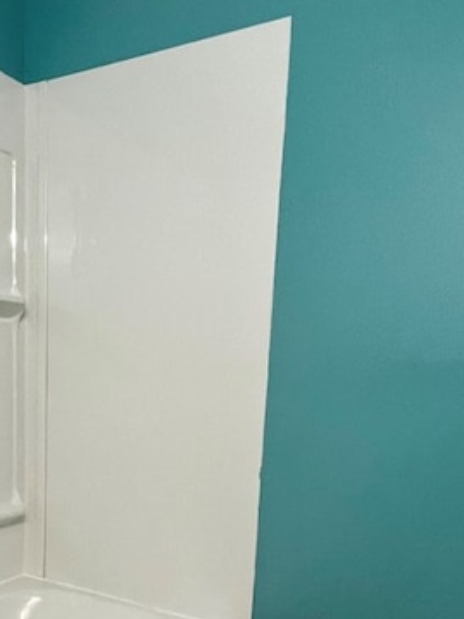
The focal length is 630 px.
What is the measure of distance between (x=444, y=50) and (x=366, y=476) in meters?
0.95

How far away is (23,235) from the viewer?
1.98 meters

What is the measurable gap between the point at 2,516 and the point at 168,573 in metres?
0.55

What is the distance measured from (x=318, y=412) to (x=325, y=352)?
0.15 meters

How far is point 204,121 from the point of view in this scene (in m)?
1.83

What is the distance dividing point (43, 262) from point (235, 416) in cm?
78

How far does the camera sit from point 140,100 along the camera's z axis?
191cm

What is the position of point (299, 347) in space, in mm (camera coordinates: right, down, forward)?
(160, 113, 1679)

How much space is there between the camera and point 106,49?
77.8 inches

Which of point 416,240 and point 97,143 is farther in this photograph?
point 97,143

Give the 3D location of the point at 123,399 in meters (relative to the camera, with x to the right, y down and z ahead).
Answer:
(-0.32, 0.27, 1.84)

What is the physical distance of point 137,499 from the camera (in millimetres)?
1795

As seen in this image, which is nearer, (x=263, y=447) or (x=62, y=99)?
(x=263, y=447)

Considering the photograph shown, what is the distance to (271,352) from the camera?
1.70 meters

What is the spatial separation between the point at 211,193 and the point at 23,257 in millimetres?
628

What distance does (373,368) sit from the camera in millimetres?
1605

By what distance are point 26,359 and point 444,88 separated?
4.23ft

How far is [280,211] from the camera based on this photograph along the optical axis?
1733 millimetres

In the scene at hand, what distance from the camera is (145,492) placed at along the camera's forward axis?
1.79m

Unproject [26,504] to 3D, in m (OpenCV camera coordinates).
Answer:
(-0.67, 0.64, 1.91)

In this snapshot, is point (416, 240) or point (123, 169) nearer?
point (416, 240)
